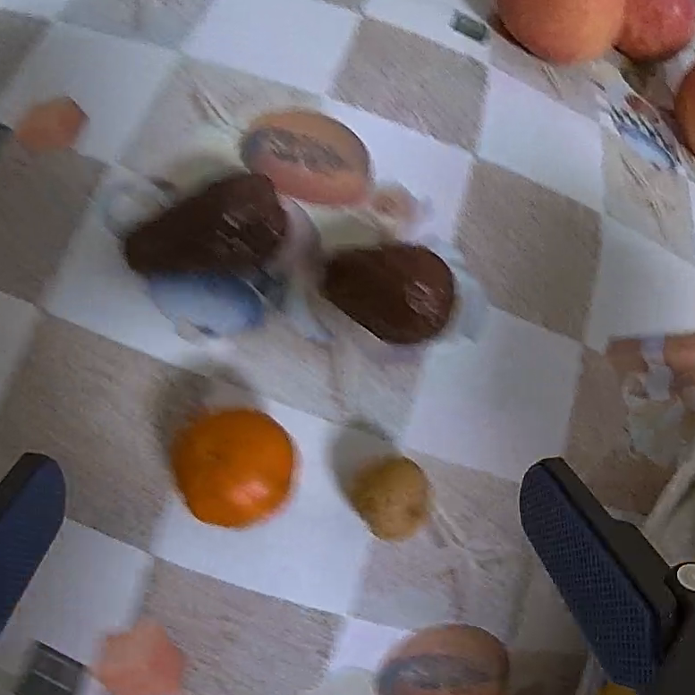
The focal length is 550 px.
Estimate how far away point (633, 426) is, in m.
0.193
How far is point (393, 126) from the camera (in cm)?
21.9
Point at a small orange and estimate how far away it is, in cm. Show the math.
Position in the image: (235, 460)
Opposite edges: (176, 482), (294, 454)
Size in the image = √((294 − 176)² + (482 − 454)²) = 121 px
Real size ≈ 3.4 cm
Depth = focal length × real size / size in the image = 550 × 3.4 / 121 = 15.5 cm
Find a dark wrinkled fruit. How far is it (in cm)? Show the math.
Position in the image: (231, 226)
Opposite edges: (141, 273), (280, 203)
Size in the image = √((280 − 141)² + (273 − 203)²) = 156 px
Real size ≈ 5.1 cm
Depth = focal length × real size / size in the image = 550 × 5.1 / 156 = 18.0 cm
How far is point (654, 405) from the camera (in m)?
0.197
